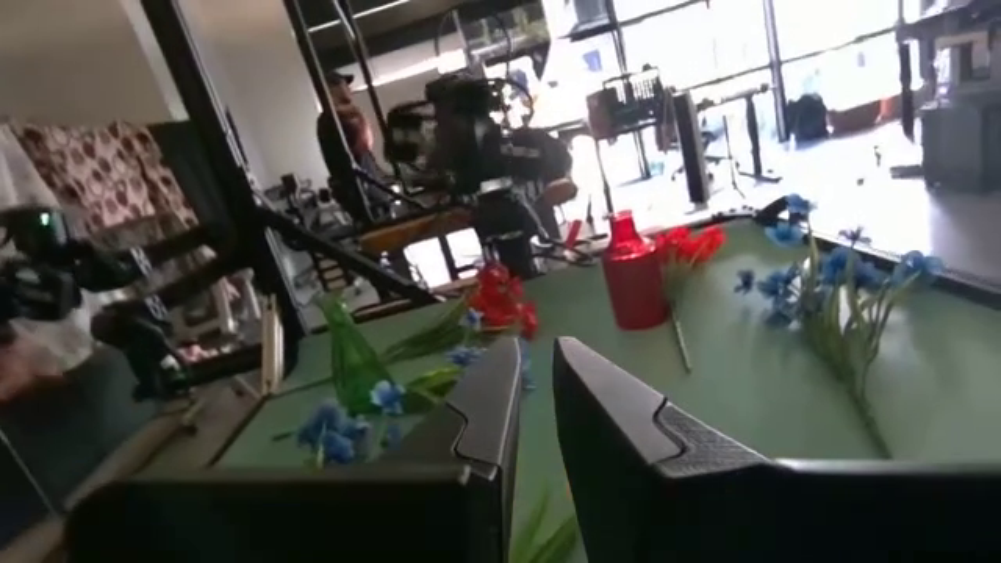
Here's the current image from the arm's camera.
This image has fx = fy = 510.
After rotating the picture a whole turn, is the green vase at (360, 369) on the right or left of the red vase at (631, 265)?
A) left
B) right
A)
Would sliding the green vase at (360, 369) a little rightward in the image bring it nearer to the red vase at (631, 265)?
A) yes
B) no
A)
